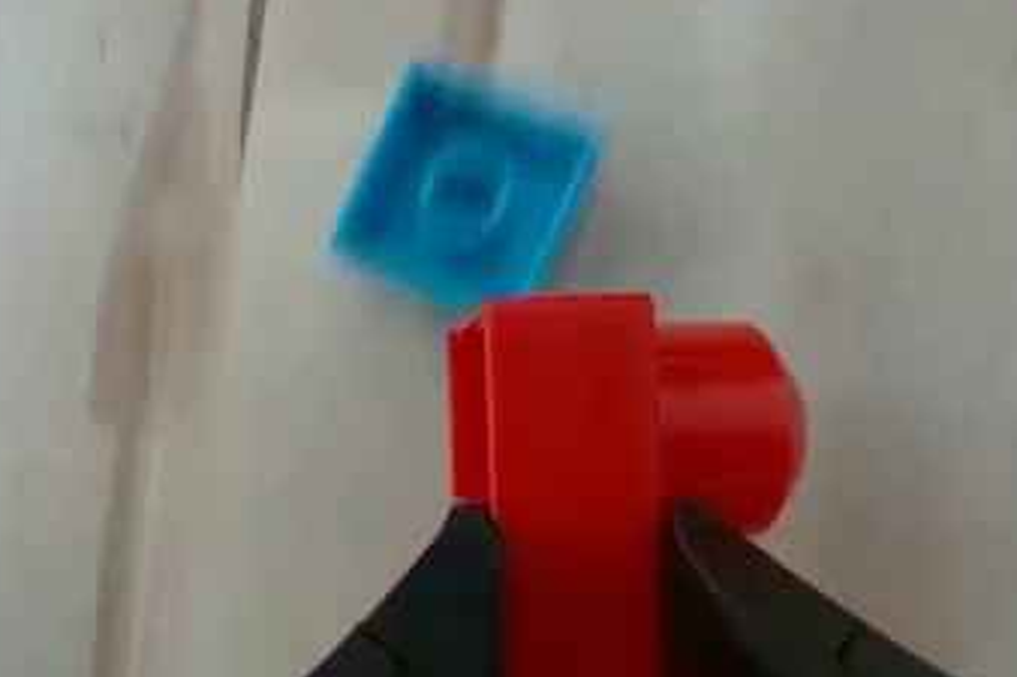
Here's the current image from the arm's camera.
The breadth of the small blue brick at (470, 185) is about 3 cm.
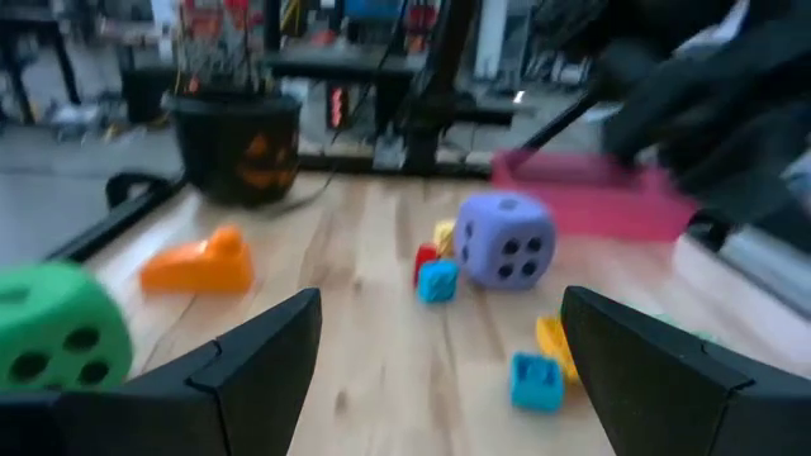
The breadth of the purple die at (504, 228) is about 10 cm.
